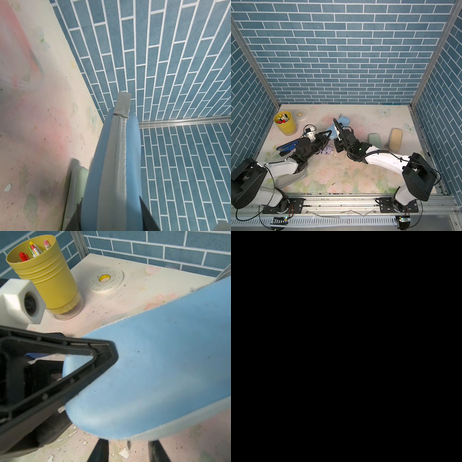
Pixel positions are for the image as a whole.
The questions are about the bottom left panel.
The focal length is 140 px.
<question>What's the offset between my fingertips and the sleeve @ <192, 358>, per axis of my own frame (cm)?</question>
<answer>4.4 centimetres right, 4.7 centimetres up, 1.9 centimetres forward</answer>
